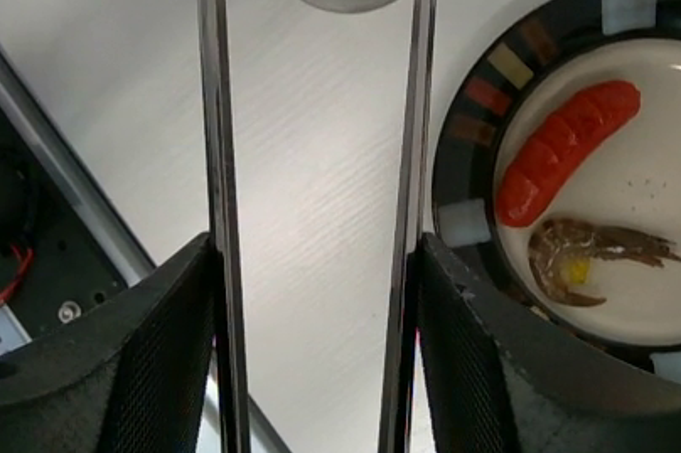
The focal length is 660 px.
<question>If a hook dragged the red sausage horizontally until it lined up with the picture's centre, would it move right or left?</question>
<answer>left</answer>
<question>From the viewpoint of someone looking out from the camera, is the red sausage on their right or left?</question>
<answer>right</answer>
